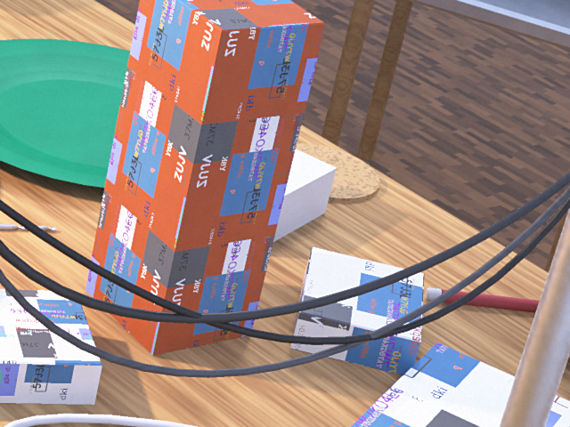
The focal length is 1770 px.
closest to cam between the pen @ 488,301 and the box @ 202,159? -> The box
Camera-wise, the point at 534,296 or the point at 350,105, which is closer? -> The point at 534,296
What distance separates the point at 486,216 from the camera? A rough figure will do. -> Approximately 2984 mm
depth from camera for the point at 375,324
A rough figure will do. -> Approximately 1060 mm
